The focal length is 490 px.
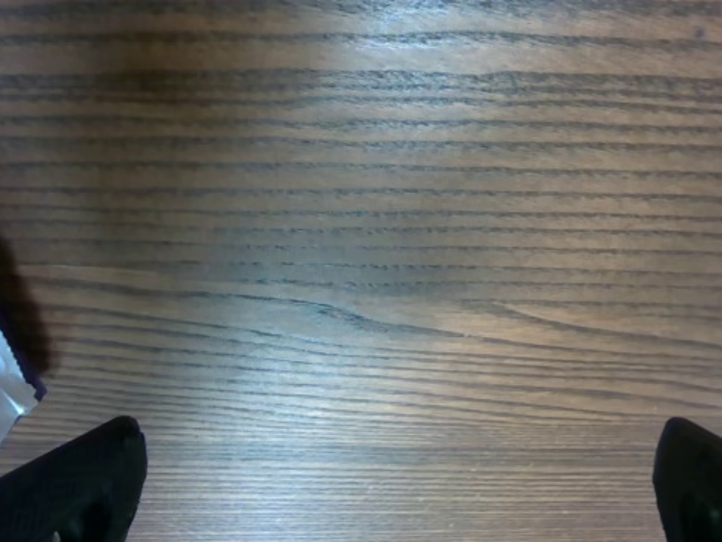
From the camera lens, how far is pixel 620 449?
22.6cm

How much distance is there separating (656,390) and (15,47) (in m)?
0.261

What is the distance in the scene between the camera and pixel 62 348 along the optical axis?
6.71 inches

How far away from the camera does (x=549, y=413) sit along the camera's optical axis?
21.0 centimetres

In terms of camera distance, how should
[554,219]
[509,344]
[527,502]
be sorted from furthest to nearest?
1. [527,502]
2. [509,344]
3. [554,219]

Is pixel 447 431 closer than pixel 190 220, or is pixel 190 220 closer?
pixel 190 220

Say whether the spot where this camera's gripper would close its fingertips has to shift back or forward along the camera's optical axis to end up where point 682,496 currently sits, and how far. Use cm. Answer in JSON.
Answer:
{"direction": "back", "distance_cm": 1.7}

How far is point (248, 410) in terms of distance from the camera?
0.626ft

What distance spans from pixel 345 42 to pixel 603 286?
0.129 m

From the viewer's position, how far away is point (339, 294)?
0.172m

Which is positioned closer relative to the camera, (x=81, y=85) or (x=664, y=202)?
(x=81, y=85)

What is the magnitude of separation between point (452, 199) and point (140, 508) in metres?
0.119

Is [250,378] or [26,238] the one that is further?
[250,378]

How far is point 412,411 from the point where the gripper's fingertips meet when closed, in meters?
0.110

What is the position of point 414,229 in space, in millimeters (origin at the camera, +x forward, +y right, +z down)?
(164, 18, -14)

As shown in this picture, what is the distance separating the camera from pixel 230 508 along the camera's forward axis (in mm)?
214

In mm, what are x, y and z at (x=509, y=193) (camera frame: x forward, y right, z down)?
(162, 50, -26)

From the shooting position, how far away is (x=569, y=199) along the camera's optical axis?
0.165 metres

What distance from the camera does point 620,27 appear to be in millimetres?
141

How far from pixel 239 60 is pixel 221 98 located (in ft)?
0.038

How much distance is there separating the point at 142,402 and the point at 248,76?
0.123 metres

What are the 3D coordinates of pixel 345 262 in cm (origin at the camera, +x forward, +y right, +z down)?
(16.7, -0.5, -0.3)

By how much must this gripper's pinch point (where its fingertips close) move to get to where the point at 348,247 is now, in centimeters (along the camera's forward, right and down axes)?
(7.0, -0.9, -4.2)

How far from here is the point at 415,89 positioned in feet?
0.473

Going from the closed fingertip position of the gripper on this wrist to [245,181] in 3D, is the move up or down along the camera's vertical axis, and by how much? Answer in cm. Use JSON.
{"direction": "up", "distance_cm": 6.1}

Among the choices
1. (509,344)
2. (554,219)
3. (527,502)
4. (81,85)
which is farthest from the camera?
(527,502)

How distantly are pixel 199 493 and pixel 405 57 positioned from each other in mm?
186
